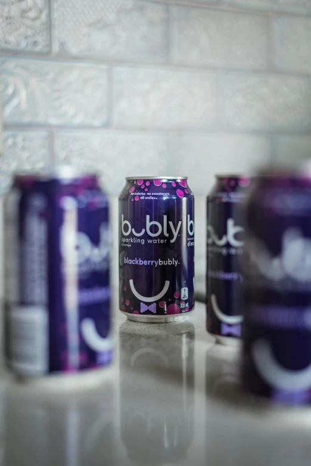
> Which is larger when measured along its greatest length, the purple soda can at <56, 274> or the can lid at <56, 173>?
purple soda can
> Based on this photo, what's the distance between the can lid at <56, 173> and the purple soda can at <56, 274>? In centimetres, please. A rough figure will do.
6
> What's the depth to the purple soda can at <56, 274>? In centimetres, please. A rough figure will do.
52
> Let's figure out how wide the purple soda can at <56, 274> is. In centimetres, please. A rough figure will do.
6
